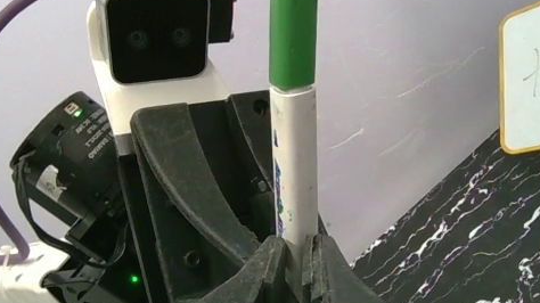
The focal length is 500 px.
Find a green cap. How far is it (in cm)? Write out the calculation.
Location: (293, 0)
Opposite edges: (270, 25), (316, 27)
Size in pixels = √((316 - 270)² + (27 - 25)²) = 46 px
Real size ≈ 1.1 cm
Depth = focal length · real size / size in pixels = 500 · 1.1 / 46 = 12.0 cm
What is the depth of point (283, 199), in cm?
14.3
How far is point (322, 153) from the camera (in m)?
0.74
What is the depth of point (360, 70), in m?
0.72
